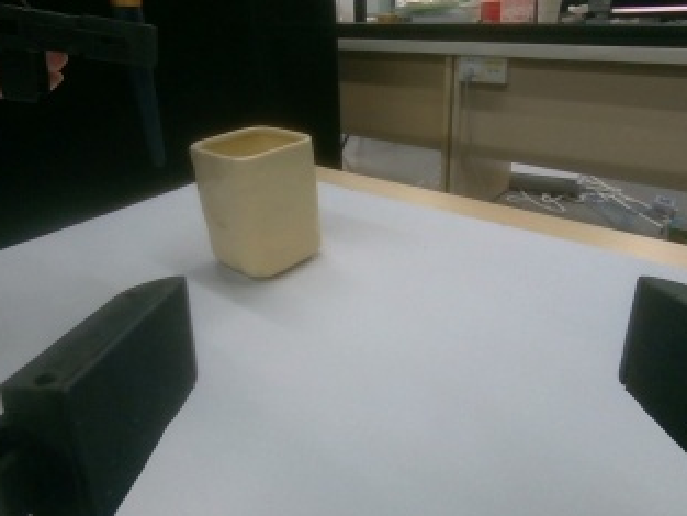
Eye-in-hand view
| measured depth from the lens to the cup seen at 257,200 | 15 inches. |
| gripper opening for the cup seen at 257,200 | 4 inches. |
